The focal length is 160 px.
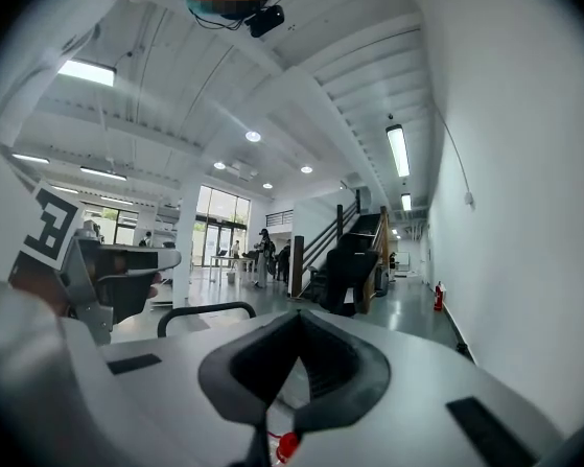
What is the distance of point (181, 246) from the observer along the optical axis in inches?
95.46

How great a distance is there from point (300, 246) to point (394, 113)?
8.702 ft

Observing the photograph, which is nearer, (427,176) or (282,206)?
(427,176)

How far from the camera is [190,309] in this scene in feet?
1.987

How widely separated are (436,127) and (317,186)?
5.083 meters

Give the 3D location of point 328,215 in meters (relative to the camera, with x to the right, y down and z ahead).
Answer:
(1.003, -0.490, 4.265)

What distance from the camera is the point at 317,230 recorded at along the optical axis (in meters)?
3.790

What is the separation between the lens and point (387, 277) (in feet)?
10.623

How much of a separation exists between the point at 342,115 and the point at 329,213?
286.8cm

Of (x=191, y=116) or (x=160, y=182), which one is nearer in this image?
(x=191, y=116)

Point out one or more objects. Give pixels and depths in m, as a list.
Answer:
- staircase (347, 236): 1.229 m

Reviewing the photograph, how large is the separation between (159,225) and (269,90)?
10.301ft

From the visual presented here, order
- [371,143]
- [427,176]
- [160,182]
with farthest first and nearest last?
[160,182] > [427,176] > [371,143]

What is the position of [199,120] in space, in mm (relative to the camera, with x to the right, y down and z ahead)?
(-1301, -1547, 1765)

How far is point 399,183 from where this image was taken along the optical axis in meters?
3.048

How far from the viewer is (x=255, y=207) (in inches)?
250.47

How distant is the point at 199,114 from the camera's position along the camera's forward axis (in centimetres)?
165.7

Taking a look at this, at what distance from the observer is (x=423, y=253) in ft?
12.468
